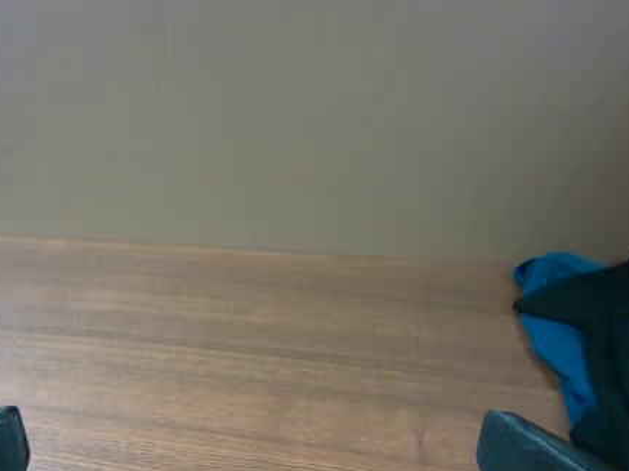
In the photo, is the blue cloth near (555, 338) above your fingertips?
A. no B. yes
B. yes
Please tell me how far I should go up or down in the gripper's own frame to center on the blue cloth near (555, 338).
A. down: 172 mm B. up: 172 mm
A. down: 172 mm
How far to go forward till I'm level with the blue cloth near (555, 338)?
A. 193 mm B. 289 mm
B. 289 mm
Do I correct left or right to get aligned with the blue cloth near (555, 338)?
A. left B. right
B. right
